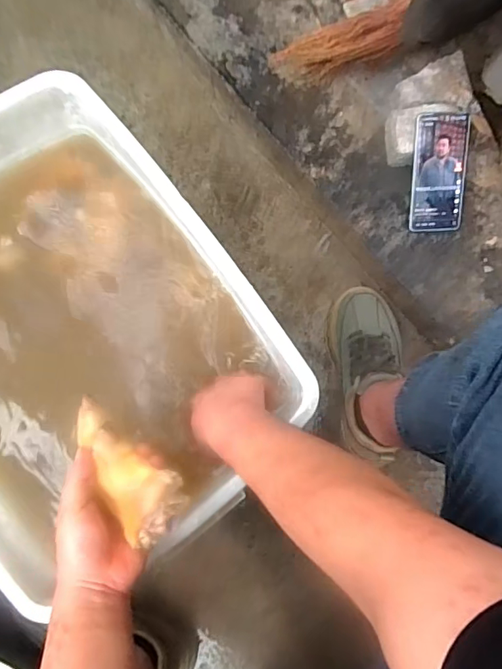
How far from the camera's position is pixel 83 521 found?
0.423m

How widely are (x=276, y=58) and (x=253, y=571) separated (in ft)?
2.721

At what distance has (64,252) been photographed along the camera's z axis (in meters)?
0.646

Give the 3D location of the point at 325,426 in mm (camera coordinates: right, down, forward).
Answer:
(122, 151, 777)

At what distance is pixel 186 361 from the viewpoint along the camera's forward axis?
0.588 metres

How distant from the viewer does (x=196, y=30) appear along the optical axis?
2.547ft

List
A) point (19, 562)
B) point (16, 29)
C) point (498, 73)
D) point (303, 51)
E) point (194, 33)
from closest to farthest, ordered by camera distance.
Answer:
point (19, 562), point (498, 73), point (303, 51), point (194, 33), point (16, 29)

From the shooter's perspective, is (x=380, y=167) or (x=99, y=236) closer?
(x=99, y=236)

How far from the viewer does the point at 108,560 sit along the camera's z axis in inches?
16.55

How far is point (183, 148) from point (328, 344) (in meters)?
0.431

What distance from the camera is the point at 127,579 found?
418mm

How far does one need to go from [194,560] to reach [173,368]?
14.00 inches

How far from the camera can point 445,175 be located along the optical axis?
2.311 ft

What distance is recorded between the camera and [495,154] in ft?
2.457

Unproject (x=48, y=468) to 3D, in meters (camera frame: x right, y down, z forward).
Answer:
(-0.240, 0.159, 0.561)

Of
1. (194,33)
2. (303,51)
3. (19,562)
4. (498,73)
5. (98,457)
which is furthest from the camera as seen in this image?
(194,33)

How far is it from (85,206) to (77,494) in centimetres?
38.3

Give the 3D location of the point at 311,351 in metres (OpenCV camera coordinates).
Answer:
(0.101, 0.029, 0.798)

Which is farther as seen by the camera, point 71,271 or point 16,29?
point 16,29

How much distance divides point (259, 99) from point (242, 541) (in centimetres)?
70.9

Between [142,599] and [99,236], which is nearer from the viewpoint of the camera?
[99,236]

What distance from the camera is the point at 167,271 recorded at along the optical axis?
2.055 feet

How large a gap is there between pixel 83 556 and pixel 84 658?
0.075m
